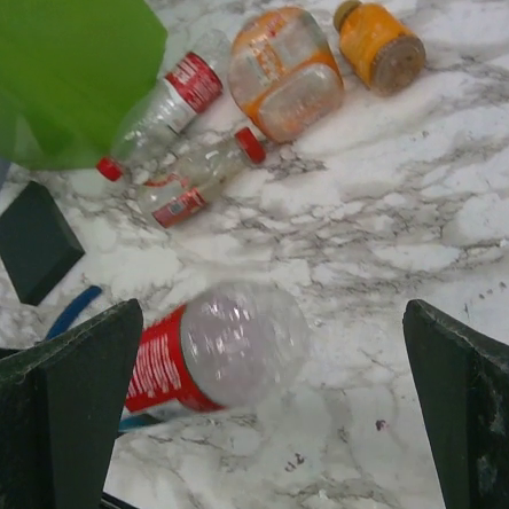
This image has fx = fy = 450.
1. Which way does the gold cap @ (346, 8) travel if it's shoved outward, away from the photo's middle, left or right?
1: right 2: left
1: right
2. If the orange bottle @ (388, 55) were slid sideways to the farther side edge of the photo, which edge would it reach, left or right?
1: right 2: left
2: left
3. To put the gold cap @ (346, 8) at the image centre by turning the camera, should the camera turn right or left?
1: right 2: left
1: right
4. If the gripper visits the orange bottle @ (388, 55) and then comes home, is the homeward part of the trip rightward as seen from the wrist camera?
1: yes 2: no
2: no
